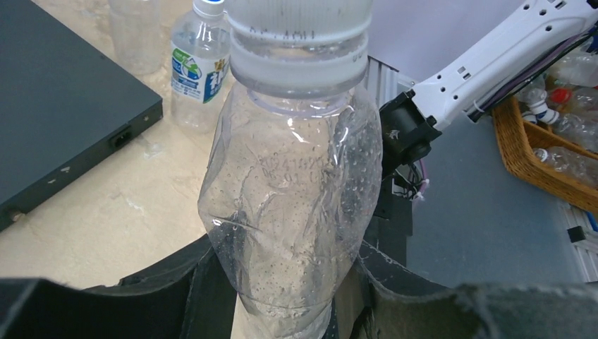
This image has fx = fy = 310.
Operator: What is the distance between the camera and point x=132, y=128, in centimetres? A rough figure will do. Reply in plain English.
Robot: From the lens, point x=132, y=128 is about 39 cm away.
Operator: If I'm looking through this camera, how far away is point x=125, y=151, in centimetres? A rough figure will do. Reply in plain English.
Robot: Point x=125, y=151 sits 40 cm from the camera.
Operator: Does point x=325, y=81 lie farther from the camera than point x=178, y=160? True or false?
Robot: false
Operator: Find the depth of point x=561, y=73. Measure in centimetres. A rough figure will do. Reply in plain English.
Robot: Seen from the camera, point x=561, y=73 lies at a depth of 70 cm.
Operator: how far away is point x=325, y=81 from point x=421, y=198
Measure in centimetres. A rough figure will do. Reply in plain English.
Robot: From point x=421, y=198 to point x=325, y=81 it is 51 cm.
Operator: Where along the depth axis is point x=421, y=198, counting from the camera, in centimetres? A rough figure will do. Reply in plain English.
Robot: In this image, the depth of point x=421, y=198 is roughly 54 cm.
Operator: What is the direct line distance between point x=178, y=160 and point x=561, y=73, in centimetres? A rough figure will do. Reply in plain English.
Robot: The segment joining point x=178, y=160 and point x=561, y=73 has a length of 85 cm.
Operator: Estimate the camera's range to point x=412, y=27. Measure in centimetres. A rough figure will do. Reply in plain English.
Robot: The depth of point x=412, y=27 is 63 cm.
